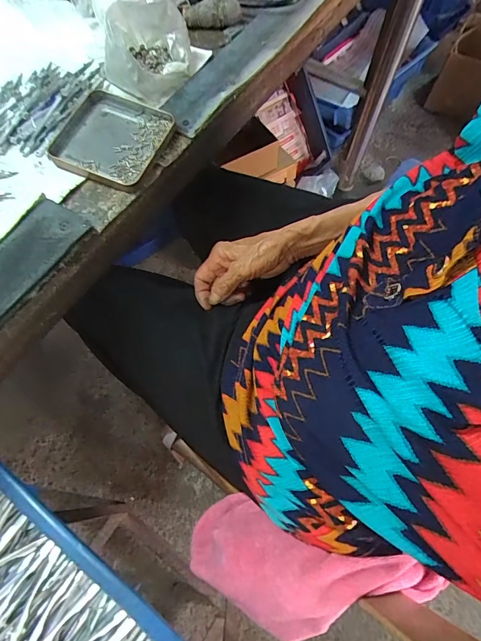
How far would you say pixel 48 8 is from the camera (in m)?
0.53

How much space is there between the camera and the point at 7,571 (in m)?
0.36

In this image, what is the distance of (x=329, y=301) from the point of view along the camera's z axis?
27.3 cm

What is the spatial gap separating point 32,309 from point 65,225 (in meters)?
0.08

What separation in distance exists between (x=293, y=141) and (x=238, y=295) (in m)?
0.95

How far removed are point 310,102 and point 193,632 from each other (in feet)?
4.59

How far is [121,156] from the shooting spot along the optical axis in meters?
0.39

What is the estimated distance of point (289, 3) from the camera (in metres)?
0.48

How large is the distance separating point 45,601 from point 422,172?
483mm

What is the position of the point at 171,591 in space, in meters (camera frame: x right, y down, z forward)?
(-0.142, 0.555, 0.785)

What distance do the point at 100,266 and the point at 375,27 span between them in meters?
1.51

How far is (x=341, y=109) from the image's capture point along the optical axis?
1.16m

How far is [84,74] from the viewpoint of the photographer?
450mm

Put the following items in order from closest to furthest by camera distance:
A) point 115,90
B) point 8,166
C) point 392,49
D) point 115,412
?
1. point 8,166
2. point 115,90
3. point 392,49
4. point 115,412

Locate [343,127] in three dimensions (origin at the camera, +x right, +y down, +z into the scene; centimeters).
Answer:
(32.3, -60.8, 120.4)

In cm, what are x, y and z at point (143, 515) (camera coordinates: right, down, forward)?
(-21.7, 43.5, 85.1)

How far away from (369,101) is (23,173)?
74.1 centimetres

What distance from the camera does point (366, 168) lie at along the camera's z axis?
1.27 meters

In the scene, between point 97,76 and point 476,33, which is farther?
point 476,33

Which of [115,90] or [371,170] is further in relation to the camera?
[371,170]

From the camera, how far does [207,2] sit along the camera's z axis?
47.3 cm

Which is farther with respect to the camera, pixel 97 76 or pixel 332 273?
pixel 97 76

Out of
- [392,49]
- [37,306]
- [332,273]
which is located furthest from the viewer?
[392,49]
